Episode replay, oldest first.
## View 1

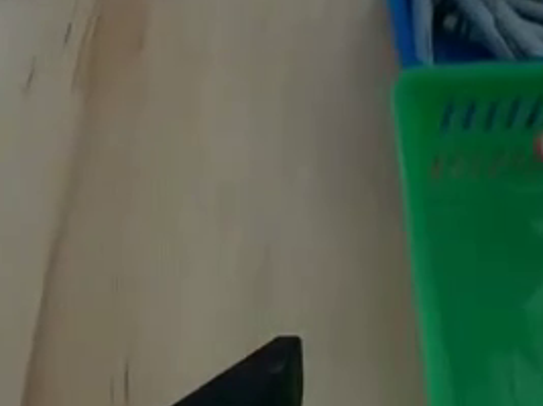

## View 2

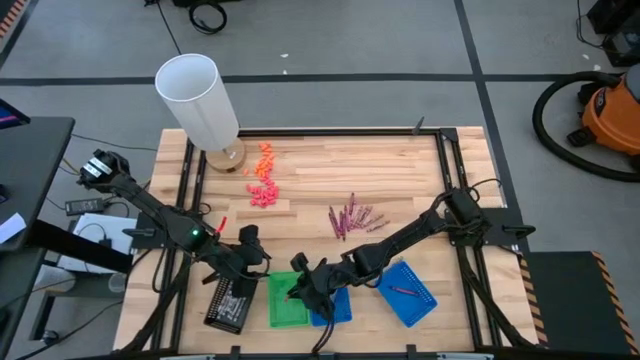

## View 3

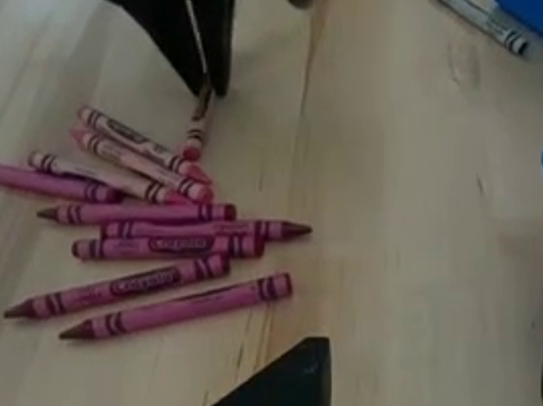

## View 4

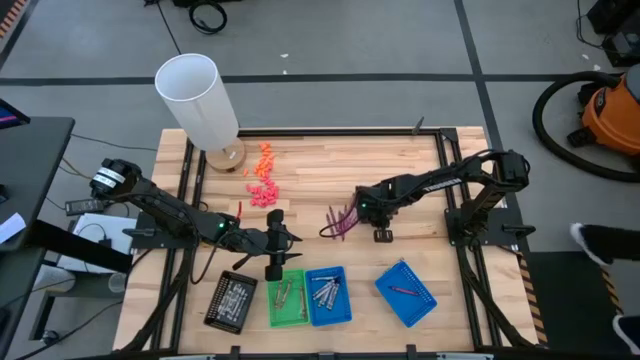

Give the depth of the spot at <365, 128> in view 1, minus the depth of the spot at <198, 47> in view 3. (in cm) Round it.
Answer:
-9 cm.
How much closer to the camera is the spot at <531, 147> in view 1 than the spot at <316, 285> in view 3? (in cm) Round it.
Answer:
5 cm.
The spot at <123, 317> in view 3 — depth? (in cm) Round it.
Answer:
About 27 cm.
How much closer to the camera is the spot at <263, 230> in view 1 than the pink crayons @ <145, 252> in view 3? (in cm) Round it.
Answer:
6 cm.
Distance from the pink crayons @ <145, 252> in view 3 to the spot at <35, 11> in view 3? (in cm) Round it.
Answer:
About 23 cm.
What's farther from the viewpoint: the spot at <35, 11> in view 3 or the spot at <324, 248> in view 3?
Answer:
The spot at <35, 11> in view 3.
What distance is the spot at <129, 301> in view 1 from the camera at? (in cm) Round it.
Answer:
About 22 cm.
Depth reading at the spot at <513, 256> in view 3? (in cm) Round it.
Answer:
About 26 cm.
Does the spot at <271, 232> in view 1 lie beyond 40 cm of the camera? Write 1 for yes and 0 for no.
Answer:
0
